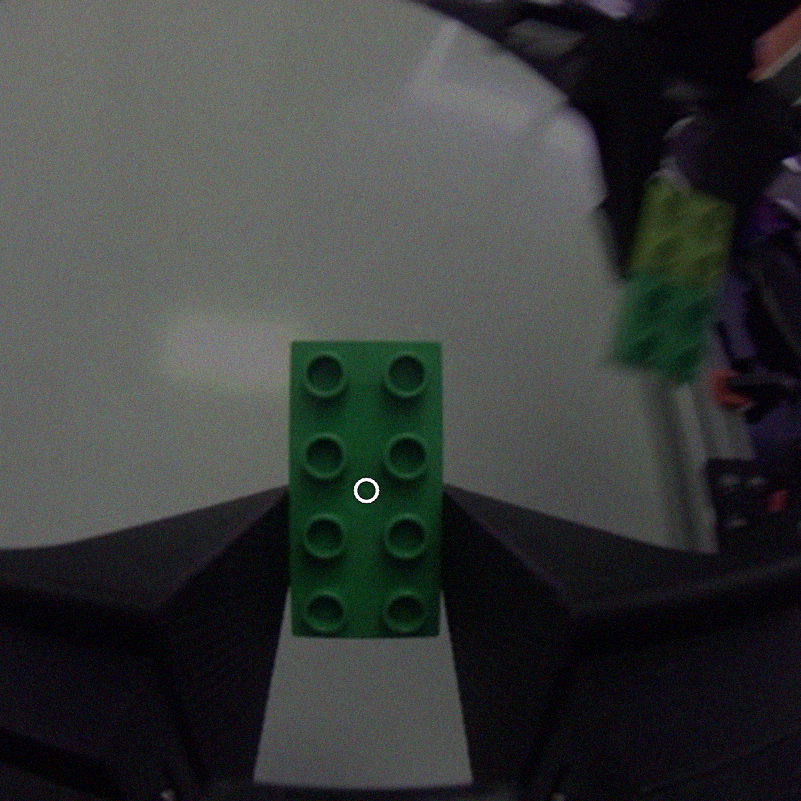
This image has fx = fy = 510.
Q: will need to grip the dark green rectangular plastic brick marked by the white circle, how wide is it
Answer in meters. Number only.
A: 0.031
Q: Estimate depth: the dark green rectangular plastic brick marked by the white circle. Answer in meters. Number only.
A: 0.098
